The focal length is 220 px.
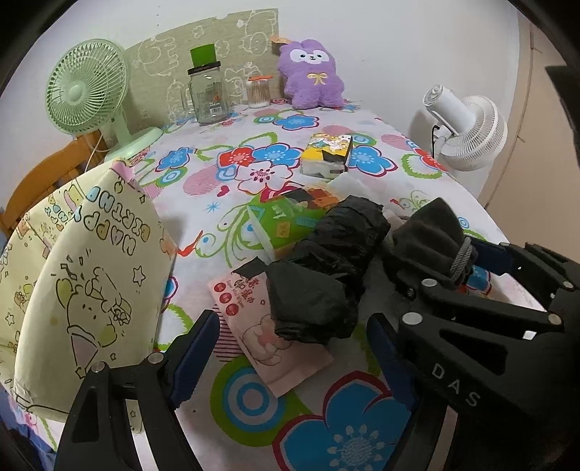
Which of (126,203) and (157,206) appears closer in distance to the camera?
(126,203)

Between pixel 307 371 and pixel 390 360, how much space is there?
2.12 inches

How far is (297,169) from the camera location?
0.804ft

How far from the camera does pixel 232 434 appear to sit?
0.09 m

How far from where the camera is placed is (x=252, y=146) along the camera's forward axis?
0.29 meters

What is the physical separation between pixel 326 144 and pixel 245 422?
264mm

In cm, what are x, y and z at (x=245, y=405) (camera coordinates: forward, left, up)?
(10.4, 2.6, -8.7)

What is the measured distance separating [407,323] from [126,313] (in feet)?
0.46

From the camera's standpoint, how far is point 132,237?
0.11m

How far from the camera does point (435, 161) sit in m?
0.26

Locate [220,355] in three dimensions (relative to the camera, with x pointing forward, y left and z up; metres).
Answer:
(0.124, 0.045, -0.064)

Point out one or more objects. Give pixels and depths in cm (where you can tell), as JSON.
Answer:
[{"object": "gift bag", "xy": [83, 275]}, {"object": "black bag", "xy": [326, 267], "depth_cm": 12.0}, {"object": "pink pack", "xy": [268, 347], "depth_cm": 11.8}]

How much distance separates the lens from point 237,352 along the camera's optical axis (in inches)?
4.92

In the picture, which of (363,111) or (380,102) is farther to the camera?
(380,102)

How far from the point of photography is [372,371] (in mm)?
112

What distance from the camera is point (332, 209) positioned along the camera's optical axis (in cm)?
14.1

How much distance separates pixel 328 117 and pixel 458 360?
1.429 feet

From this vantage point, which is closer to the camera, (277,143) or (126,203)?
(126,203)
